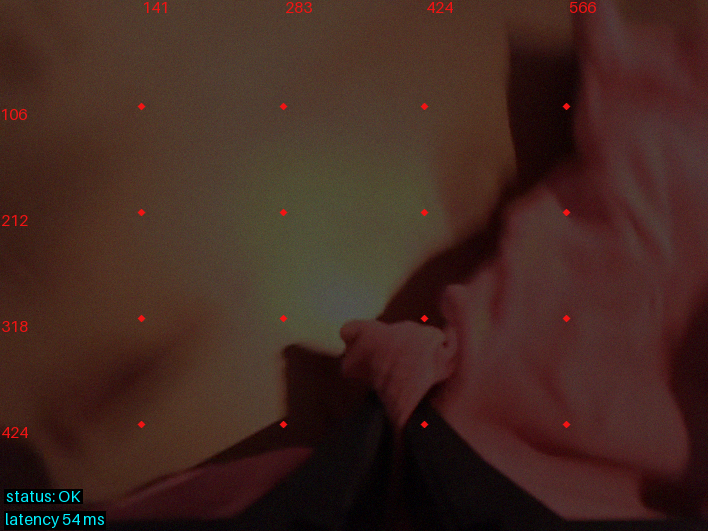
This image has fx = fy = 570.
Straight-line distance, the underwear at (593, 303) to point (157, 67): 14.3 cm.
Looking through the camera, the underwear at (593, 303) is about 17.3 cm away.
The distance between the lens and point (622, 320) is 17.6 cm.
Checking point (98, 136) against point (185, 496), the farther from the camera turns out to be point (98, 136).
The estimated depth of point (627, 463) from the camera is 16.8 cm.
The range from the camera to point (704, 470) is 17.5 cm.
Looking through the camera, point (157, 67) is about 15.9 cm away.
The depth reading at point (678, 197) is 18.8 cm.
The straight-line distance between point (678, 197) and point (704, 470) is 8.9 cm.
